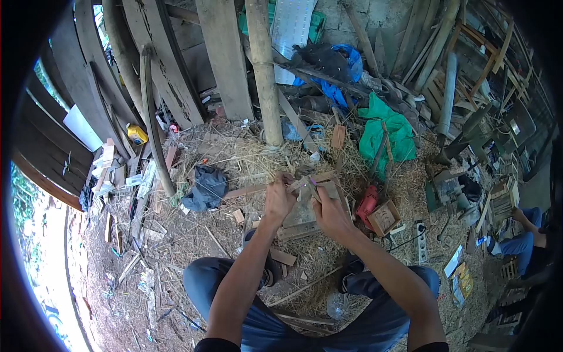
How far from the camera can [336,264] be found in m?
0.71

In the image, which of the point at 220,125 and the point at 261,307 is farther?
the point at 220,125

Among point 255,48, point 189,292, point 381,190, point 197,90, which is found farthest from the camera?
point 197,90

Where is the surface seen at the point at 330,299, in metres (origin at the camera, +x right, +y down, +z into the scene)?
(0.180, 0.504, 0.632)

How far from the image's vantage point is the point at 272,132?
2.663 ft

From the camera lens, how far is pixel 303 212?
57.5cm

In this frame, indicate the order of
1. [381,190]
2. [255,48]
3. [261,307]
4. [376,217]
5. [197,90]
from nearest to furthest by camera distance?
1. [261,307]
2. [255,48]
3. [376,217]
4. [381,190]
5. [197,90]

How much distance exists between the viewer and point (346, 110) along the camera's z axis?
2.933ft

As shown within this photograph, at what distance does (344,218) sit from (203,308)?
35.6 cm

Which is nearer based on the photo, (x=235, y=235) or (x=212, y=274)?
(x=212, y=274)

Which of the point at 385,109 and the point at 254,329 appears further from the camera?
the point at 385,109

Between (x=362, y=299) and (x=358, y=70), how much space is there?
4.075ft

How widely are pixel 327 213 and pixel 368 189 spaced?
48.6 centimetres

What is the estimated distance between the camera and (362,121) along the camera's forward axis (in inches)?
33.02

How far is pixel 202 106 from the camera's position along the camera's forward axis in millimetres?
968

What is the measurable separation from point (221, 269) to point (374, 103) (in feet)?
2.86

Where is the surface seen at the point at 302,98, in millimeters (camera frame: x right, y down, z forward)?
(83, -490, 992)

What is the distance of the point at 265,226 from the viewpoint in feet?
1.23

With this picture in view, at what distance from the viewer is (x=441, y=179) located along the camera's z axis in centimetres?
62.1

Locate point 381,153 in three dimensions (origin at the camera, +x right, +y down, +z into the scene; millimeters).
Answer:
(448, -131, 781)

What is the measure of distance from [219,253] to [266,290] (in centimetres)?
27.2

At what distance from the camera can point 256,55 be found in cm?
55.9

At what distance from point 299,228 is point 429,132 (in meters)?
1.12
